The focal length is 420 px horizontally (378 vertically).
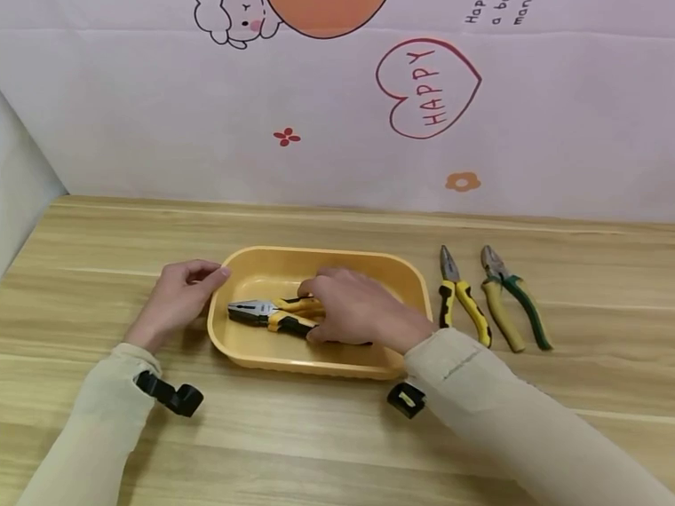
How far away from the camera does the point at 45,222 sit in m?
0.595

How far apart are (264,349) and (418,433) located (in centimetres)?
18.9

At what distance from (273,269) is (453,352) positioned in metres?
0.279

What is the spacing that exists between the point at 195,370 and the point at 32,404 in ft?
0.604

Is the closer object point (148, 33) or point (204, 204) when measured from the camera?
point (148, 33)

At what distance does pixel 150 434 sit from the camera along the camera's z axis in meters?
0.432

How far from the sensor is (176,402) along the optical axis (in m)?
0.392

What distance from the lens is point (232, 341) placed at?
507 mm

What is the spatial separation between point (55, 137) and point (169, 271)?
30.2cm

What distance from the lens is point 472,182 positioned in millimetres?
621

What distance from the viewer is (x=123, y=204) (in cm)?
63.9

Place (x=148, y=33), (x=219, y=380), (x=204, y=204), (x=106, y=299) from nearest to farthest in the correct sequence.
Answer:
1. (x=148, y=33)
2. (x=219, y=380)
3. (x=106, y=299)
4. (x=204, y=204)

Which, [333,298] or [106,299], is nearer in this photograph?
[333,298]

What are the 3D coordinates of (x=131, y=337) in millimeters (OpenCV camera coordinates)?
(-202, 94, 395)

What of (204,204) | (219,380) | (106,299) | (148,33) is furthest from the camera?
(204,204)

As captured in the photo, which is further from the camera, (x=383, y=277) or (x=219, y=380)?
(x=383, y=277)

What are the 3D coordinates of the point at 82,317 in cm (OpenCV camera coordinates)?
(-33.2, 9.5, 51.1)

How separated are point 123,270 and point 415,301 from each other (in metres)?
0.400

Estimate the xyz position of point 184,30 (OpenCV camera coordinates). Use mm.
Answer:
(-155, -254, 400)

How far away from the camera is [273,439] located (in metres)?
0.451

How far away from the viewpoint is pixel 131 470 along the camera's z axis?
0.411 meters

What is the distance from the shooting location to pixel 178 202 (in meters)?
0.654

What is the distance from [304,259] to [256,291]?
0.254 feet
